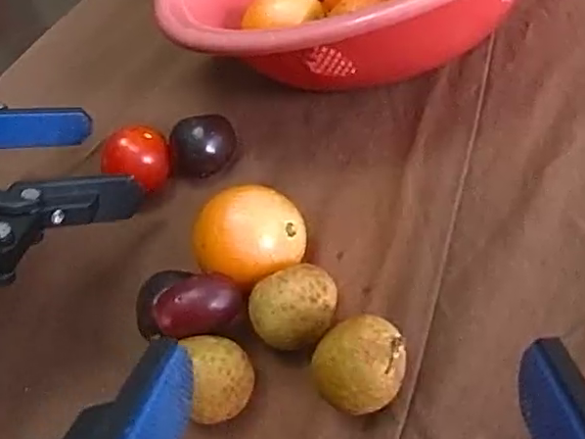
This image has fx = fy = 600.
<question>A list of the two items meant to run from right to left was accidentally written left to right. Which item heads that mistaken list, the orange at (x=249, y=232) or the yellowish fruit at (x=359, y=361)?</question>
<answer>the orange</answer>
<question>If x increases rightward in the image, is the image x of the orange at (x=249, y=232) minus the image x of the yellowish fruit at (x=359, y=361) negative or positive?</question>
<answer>negative</answer>
